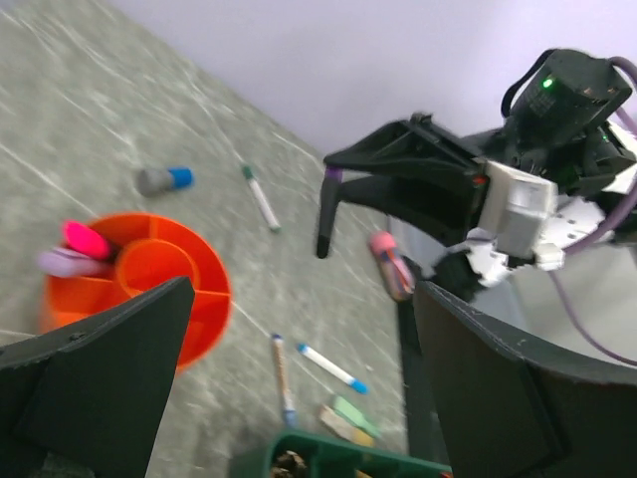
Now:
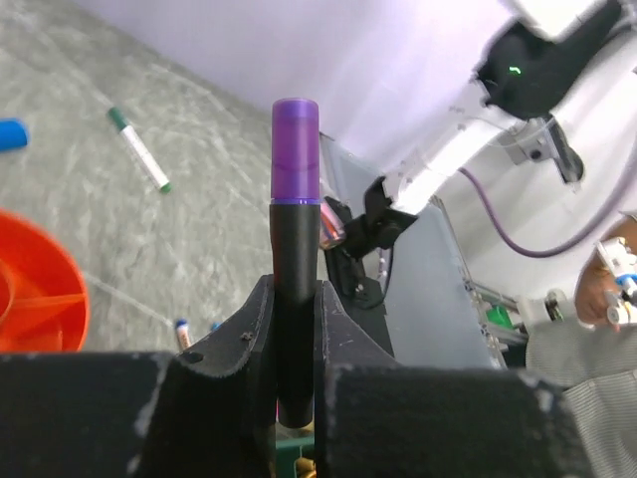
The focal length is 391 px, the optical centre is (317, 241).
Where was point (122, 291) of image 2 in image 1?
[238, 303]
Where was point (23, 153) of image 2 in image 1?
[186, 193]
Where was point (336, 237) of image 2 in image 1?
[408, 291]
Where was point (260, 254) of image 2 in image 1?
[341, 294]
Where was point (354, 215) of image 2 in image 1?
[425, 275]
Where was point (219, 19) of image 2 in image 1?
[331, 103]
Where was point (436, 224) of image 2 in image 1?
[506, 298]
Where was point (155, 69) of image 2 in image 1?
[277, 138]
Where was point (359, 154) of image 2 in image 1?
hidden
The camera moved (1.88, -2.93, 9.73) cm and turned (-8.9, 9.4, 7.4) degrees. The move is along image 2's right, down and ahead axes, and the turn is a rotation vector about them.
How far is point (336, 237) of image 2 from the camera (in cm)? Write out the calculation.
In image 1: (408, 291)
Lens distortion: small
With the camera's turn undone = (408, 291) rotated by (8.9, -9.4, -7.4) degrees = (344, 222)
Parallax in y = 222 − 237 = -15 px
Pixels from centre = 222 − 241 = -19 px
Depth = (focal length × move down − pixels from centre × move ahead) / parallax = (391 × (-2.93) − (-19) × 9.73) / (-15) = (-1145.63 − (-184.87)) / (-15) = -960.76 / (-15) = 64.1 cm
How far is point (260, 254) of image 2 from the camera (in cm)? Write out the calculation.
In image 1: (341, 294)
Lens distortion: small
With the camera's turn undone = (341, 294) rotated by (8.9, -9.4, -7.4) degrees = (279, 234)
Parallax in y = 234 − 254 = -20 px
Pixels from centre = 234 − 241 = -7 px
Depth = (focal length × move down − pixels from centre × move ahead) / parallax = (391 × (-2.93) − (-7) × 9.73) / (-20) = (-1145.63 − (-68.11)) / (-20) = -1077.52 / (-20) = 53.9 cm
